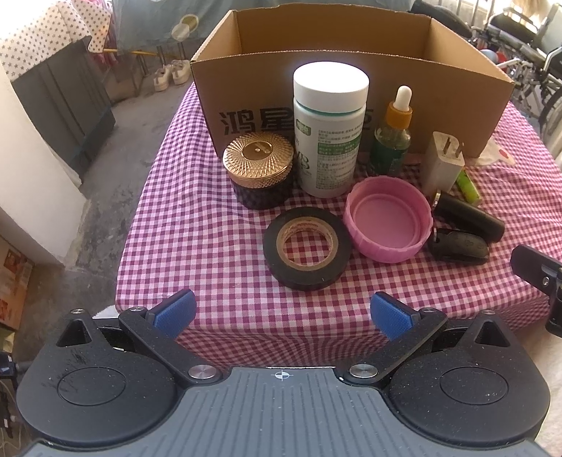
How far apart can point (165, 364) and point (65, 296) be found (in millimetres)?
949

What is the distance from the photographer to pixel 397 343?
7.1 centimetres

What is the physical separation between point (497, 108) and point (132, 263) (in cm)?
39.1

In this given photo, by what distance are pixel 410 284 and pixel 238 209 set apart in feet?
0.52

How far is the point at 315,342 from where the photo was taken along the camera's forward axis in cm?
19.3

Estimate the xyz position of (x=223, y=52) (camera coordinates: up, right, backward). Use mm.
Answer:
(200, -67, -259)

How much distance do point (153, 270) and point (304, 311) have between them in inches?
5.14

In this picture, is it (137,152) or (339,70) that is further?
(137,152)

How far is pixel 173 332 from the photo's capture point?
0.357 ft

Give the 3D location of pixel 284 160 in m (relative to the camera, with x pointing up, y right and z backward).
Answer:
(0.053, 0.002, -0.209)

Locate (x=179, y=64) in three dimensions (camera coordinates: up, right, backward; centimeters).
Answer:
(97.2, -60.6, -132.2)

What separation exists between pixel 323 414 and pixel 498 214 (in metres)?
0.28

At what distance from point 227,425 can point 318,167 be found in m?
0.19

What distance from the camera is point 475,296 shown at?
17.9 cm

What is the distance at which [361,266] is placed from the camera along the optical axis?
20.3 cm

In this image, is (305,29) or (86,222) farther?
(86,222)

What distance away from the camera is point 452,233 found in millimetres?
198

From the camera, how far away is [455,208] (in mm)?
206

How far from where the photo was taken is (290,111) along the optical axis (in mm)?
224

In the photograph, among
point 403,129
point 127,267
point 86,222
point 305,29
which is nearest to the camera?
point 403,129

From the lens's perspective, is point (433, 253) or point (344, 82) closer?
point (344, 82)

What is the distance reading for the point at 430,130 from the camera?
232mm

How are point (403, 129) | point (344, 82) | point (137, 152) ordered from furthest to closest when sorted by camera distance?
point (137, 152) → point (403, 129) → point (344, 82)
